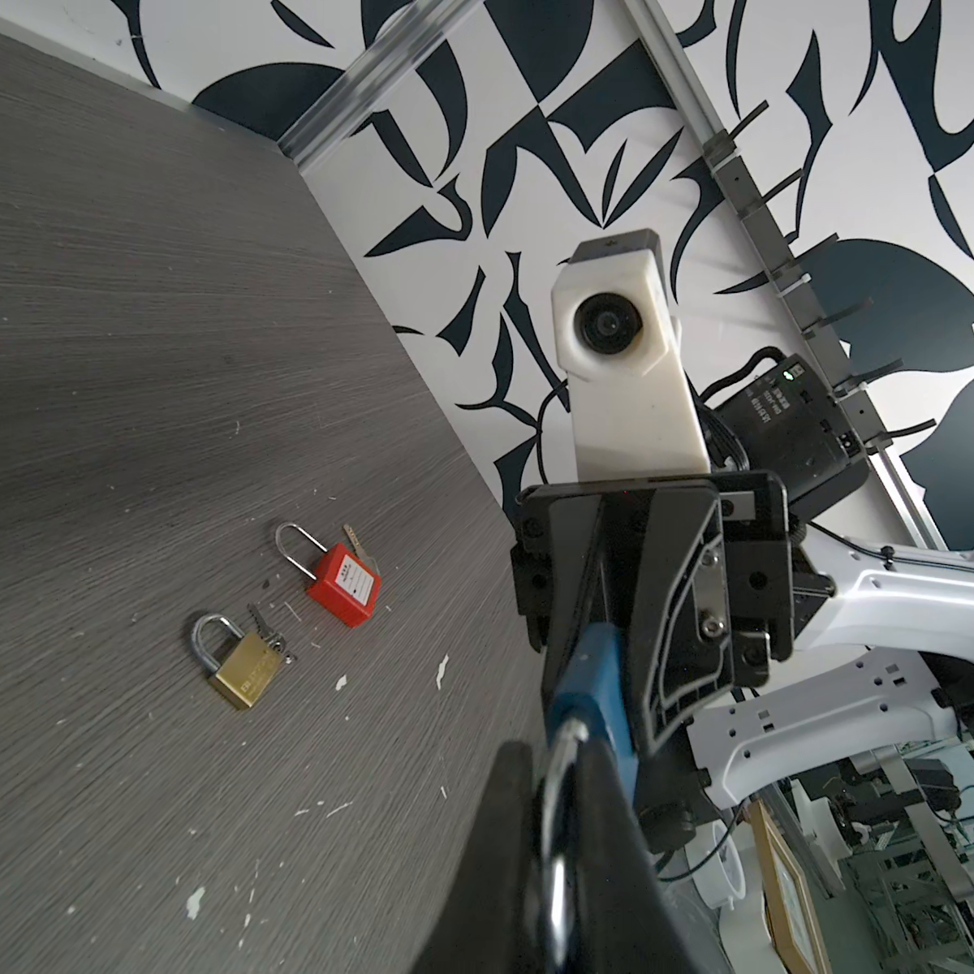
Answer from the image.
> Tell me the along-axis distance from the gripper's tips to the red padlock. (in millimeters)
Approx. 262 mm.
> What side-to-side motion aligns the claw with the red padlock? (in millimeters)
Best guess: 143 mm left.
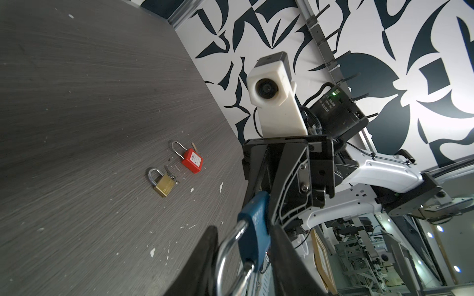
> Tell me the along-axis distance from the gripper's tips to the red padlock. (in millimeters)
Approx. 270 mm.
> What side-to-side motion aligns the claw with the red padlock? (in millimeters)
Best guess: 116 mm left.
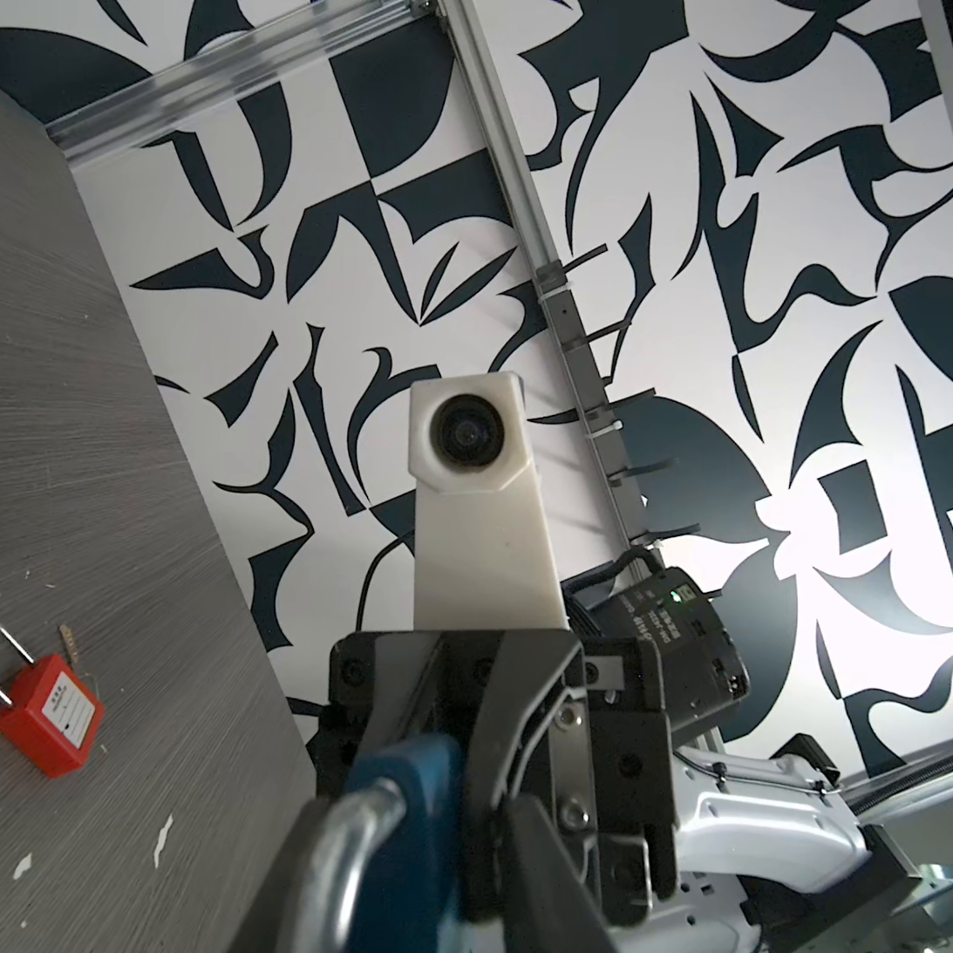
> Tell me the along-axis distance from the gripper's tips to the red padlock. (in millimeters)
Approx. 158 mm.
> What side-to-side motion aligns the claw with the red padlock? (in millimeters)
Best guess: 183 mm left.
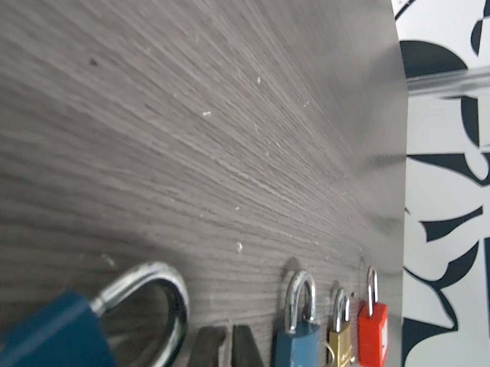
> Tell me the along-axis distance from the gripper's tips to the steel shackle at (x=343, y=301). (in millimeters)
Approx. 108 mm.
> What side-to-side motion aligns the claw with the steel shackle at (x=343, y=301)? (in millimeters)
Best guess: 97 mm right.
